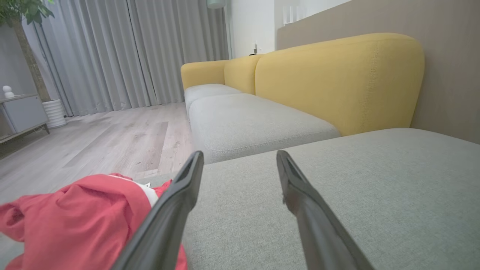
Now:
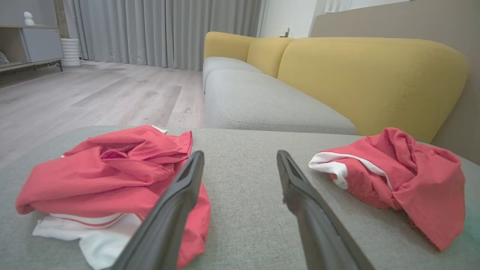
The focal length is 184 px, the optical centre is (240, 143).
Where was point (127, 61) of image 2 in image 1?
[111, 109]
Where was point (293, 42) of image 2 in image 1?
[262, 58]
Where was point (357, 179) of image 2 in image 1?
moved
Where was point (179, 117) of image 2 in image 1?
[170, 154]
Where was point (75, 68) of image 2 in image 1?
[61, 127]
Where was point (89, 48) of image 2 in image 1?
[72, 105]
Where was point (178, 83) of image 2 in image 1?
[164, 119]
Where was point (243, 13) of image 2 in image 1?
[211, 40]
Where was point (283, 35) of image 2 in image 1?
[252, 52]
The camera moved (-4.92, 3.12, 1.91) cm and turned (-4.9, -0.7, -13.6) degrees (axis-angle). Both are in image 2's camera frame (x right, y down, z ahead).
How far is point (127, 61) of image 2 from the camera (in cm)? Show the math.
Same point in image 1: (111, 109)
Lens distortion: small
Corrected for the turn = (111, 109) rotated by (4.9, 0.7, 13.6) degrees = (125, 63)
Shift in x = 125 - 127 = -2 px, too small to triangulate
Depth ≈ 310.9 cm
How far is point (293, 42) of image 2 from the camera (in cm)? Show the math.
Same point in image 1: (262, 58)
Lens distortion: small
Corrected for the turn = (262, 58) rotated by (4.9, 0.7, 13.6) degrees = (287, 46)
Shift in x = 287 - 293 = -6 px, too small to triangulate
Depth ≈ 143.2 cm
